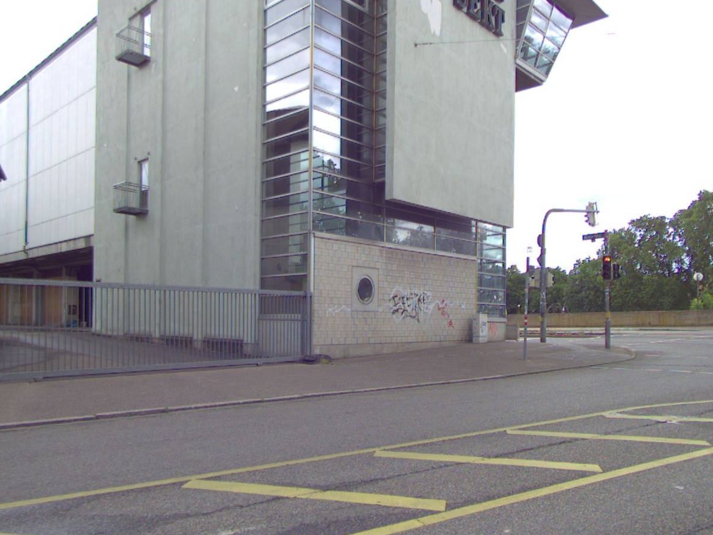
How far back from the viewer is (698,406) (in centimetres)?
908

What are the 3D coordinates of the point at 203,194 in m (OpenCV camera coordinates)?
(-4.87, -2.23, 18.56)

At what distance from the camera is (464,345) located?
2093 centimetres

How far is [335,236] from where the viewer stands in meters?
19.0

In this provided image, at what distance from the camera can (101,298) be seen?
2234cm

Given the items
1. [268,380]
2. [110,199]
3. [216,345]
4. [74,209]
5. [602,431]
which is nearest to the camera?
[602,431]

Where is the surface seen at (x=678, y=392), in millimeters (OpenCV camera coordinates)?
(5538, 2095, 10503)

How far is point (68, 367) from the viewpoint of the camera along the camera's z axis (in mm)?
11845

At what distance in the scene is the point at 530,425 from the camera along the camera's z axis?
7.45 meters

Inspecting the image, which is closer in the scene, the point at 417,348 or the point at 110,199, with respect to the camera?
the point at 417,348

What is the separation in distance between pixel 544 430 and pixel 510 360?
9944mm

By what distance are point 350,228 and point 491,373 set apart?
7.69 metres

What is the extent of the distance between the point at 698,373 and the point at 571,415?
7.02 metres

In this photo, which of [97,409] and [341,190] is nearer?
[97,409]

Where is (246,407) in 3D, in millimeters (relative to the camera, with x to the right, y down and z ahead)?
(-1655, 2023, 8646)

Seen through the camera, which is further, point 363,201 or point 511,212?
point 511,212

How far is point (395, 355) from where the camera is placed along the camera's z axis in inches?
684

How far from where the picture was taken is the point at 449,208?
896 inches

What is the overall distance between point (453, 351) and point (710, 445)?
12.0 m

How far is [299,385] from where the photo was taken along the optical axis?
11266mm

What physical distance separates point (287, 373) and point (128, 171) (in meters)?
12.4

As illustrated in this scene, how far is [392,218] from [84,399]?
1452cm

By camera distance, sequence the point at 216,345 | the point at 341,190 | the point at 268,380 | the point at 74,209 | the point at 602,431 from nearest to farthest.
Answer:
the point at 602,431, the point at 268,380, the point at 216,345, the point at 341,190, the point at 74,209
